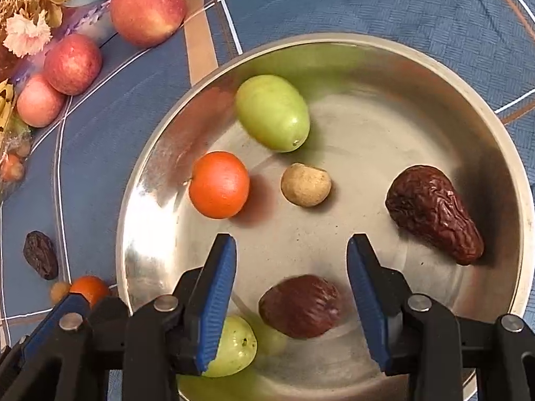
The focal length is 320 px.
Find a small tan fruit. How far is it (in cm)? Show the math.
Position in the image: (305, 187)
Edge pixels: (281, 179), (329, 192)
Apparent size = √((329 - 281)² + (192 - 179)²) = 50 px
Actual size ≈ 2.6 cm
Depth = focal length × actual size / apparent size = 320 × 2.6 / 50 = 16.6 cm
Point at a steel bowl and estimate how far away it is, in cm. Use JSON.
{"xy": [387, 110], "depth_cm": 17.8}
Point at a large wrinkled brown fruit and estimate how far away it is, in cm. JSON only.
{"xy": [422, 201], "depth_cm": 13.2}
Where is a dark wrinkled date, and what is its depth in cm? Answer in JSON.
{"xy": [40, 253], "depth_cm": 24.0}
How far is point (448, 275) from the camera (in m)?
0.140
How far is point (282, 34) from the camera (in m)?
0.224
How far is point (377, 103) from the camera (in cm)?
18.1
